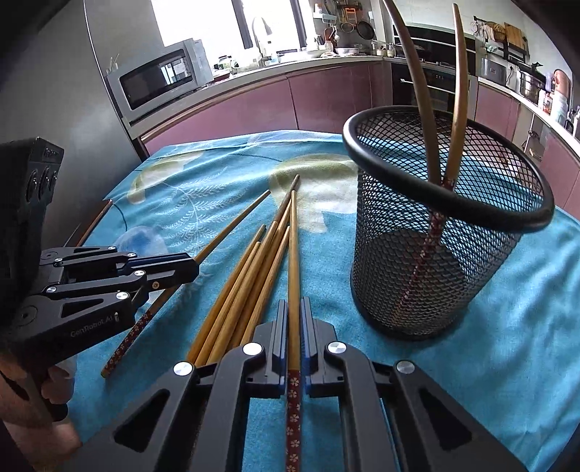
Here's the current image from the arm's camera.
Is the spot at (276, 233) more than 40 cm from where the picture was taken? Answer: no
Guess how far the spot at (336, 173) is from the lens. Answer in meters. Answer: 0.213 m
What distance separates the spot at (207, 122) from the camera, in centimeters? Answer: 65.7 cm
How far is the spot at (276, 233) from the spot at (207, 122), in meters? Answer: 0.717 m
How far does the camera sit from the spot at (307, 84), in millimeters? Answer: 916 mm
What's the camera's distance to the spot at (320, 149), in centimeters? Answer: 24.7 cm
